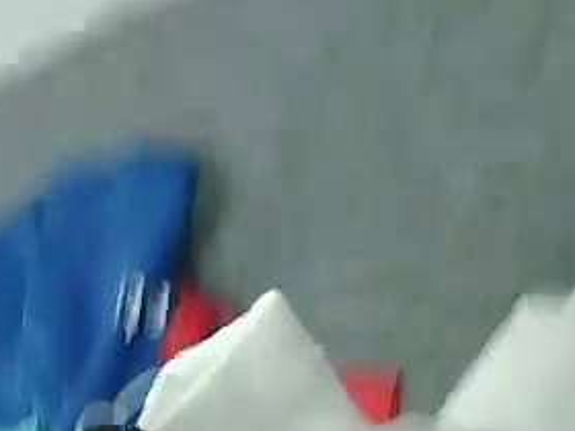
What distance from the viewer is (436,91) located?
441mm

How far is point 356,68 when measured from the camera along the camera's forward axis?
1.527 feet

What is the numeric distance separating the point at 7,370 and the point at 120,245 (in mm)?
82

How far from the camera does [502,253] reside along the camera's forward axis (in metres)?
0.39

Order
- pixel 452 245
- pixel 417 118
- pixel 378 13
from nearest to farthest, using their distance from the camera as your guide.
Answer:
1. pixel 452 245
2. pixel 417 118
3. pixel 378 13

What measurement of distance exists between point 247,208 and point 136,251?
0.210ft

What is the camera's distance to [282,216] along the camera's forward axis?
43.6 cm

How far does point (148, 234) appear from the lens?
0.41 meters

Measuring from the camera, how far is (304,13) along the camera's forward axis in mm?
499

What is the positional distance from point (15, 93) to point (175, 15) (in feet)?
0.36

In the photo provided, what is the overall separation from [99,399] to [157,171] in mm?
112

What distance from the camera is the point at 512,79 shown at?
0.43 meters

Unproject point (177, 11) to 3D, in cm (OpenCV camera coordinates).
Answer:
(-6.3, -11.7, 53.9)

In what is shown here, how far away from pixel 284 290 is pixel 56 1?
0.787ft

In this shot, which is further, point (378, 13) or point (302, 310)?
point (378, 13)

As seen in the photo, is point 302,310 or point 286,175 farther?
point 286,175

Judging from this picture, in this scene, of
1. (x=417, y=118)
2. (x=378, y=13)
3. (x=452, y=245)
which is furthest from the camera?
(x=378, y=13)

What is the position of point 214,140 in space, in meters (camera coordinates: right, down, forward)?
(-0.037, -0.038, 0.476)

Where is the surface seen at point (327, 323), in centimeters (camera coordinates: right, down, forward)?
(1.7, 4.6, 39.9)

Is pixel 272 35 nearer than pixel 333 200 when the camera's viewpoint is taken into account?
No

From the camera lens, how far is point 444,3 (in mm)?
466

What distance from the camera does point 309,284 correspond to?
1.351ft

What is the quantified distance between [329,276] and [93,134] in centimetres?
17.9
